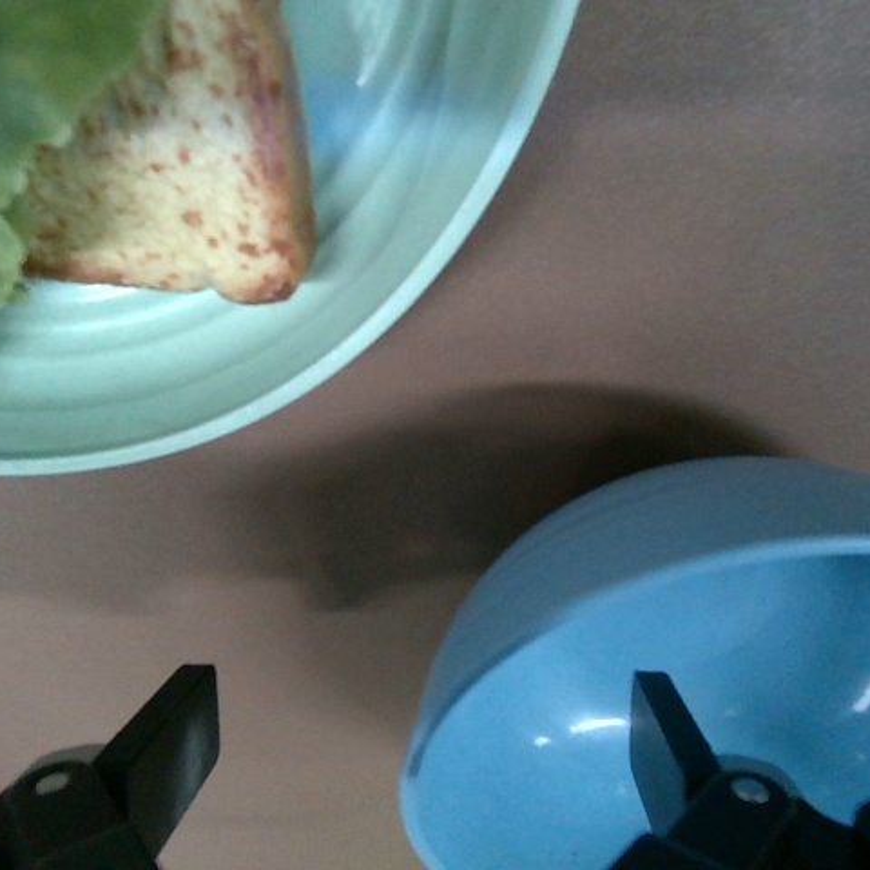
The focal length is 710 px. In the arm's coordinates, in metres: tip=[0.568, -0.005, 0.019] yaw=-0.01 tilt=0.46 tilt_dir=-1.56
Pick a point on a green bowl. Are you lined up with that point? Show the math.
Green bowl: pixel (87, 376)
Going straight down, the gripper lands at: (425, 708)
Error right in the image ≈ -0.060 m
Error up in the image ≈ 0.082 m
Image right, in the arm's axes = (cos(yaw), sin(yaw)) = (cos(-0.01), sin(-0.01)) = (1.000, -0.010)
Image up, in the arm's axes = (-sin(yaw), cos(yaw)) = (0.010, 1.000)
Move = error right * image right + error up * image up = -0.060 * (1.000, -0.010) + 0.082 * (0.010, 1.000) = (-0.059, 0.083) m
Target = tip + move = (0.568, -0.005) + (-0.059, 0.083) = (0.509, 0.078) m
Distance to move = sqrt((-0.059)^2 + 0.083^2) = 0.102 m
Lined up (within 0.02 m)? 0.102 >= 0.02, so no
